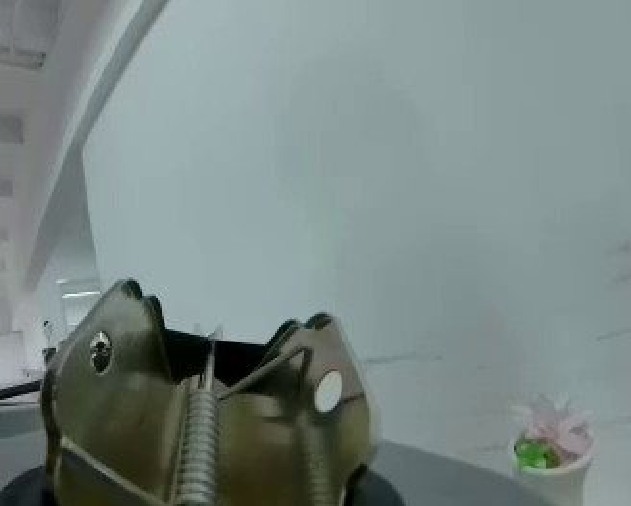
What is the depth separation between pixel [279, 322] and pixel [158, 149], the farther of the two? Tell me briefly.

17.5 centimetres farther.

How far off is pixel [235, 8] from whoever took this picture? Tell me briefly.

Close to 54.5 centimetres.

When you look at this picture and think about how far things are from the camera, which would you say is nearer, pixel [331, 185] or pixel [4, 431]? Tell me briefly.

Pixel [4, 431] is in front.

